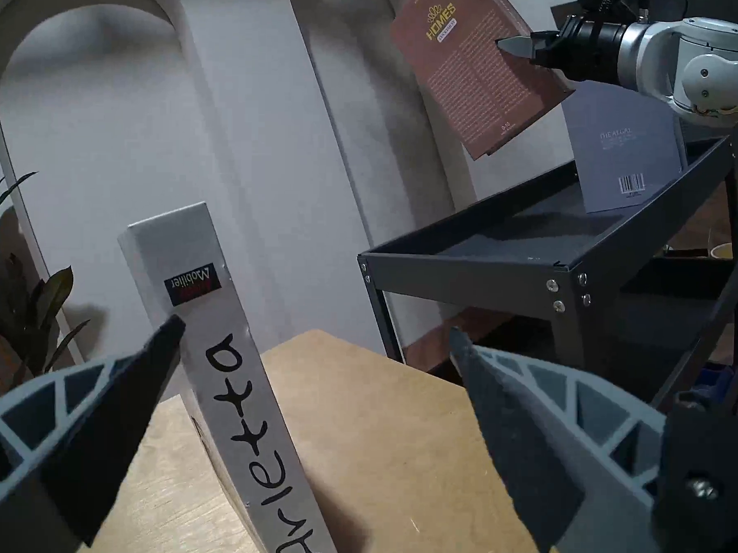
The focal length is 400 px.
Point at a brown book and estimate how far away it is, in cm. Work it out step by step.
Pixel: (489, 94)
Endpoints: (422, 83), (519, 15)
Size in pixels = √((519 - 422)² + (83 - 15)²) = 118 px
Physical size ≈ 17.6 cm
Distance = focal length · physical size / size in pixels = 400 · 17.6 / 118 = 59.7 cm
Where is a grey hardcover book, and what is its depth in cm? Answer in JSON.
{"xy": [628, 145], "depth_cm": 58.5}
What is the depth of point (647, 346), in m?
0.599
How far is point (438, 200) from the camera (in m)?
2.342
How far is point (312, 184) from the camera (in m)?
1.753
